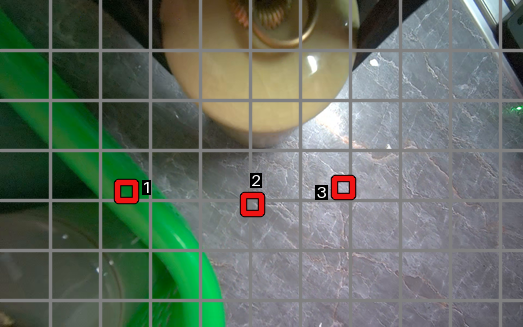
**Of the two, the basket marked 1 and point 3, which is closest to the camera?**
The basket marked 1

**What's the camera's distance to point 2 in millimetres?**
175 mm

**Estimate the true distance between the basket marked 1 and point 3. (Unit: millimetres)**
175 mm

